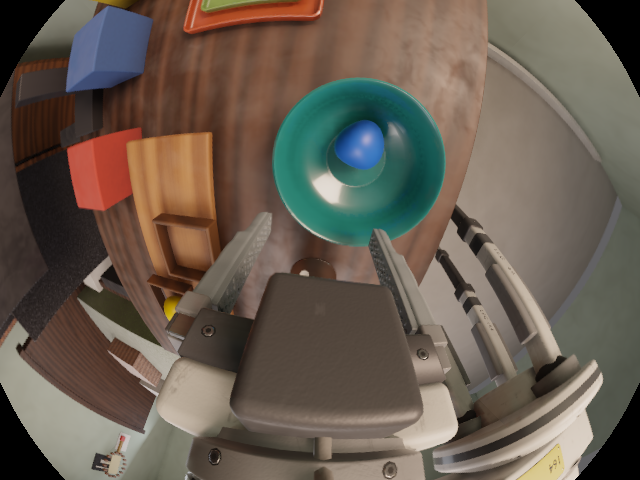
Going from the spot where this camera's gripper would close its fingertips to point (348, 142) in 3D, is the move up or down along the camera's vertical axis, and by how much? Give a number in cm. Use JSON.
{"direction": "up", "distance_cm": 7.3}

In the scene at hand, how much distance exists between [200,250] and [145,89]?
24.2 cm

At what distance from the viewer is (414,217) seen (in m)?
0.186

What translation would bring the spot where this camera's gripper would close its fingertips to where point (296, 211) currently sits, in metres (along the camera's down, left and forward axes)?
(-0.017, 0.022, 0.020)

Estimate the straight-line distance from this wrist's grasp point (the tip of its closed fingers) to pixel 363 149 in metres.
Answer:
0.075

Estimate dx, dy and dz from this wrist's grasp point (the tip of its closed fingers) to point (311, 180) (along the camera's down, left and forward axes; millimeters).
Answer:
(-53, 10, 44)

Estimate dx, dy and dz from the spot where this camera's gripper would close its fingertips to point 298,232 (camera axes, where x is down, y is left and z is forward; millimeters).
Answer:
(-1, 28, 97)

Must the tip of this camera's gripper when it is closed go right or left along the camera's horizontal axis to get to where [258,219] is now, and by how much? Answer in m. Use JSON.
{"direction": "left", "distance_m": 0.046}

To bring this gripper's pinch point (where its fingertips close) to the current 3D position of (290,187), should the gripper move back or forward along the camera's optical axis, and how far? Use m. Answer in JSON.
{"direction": "forward", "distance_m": 0.020}

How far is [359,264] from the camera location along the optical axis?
0.940ft

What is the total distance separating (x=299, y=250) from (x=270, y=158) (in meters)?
0.124

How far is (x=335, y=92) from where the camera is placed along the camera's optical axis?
0.141 meters

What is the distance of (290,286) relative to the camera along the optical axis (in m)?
0.046

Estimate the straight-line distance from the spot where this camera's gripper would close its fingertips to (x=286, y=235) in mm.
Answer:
109

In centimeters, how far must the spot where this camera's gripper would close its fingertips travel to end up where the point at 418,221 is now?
9.2

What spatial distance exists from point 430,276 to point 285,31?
1.408m

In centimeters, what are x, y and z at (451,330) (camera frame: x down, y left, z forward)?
(84.0, -122.0, 156.9)

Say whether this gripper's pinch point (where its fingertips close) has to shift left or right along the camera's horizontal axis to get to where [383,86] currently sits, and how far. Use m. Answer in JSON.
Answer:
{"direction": "right", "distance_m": 0.047}

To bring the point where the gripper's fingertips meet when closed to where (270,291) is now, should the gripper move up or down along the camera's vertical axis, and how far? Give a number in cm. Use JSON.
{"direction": "down", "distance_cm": 1.9}

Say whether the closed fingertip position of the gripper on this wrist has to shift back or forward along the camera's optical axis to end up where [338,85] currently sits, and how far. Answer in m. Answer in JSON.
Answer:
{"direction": "back", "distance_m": 0.039}
